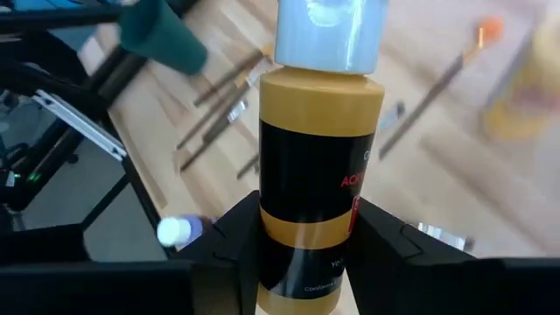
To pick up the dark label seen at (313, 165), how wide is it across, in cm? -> 2.8 cm
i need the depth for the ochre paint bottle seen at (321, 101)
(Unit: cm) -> 6.5 cm
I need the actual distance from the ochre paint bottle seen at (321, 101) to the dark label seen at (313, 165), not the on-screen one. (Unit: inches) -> 0.6 in
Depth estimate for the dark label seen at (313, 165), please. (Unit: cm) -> 7.1 cm
